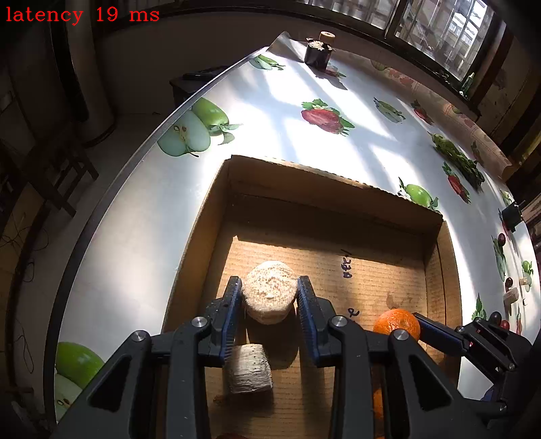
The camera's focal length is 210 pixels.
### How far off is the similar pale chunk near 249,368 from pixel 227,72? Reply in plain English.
~34.8 centimeters

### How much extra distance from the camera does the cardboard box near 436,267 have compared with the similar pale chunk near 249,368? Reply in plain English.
5.9 centimeters farther.

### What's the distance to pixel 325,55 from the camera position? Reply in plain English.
That's 32.9 centimeters.

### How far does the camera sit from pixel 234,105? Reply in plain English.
That's 21.5 centimeters.

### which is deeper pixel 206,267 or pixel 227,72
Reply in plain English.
Pixel 227,72, by depth.

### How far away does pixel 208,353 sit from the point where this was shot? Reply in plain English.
Depth: 6.4 centimeters.

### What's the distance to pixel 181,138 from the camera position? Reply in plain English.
About 16.3 centimeters.

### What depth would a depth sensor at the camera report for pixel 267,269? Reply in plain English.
I'd say 11.2 centimeters.

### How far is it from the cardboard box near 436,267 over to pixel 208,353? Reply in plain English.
Approximately 19.6 centimeters.

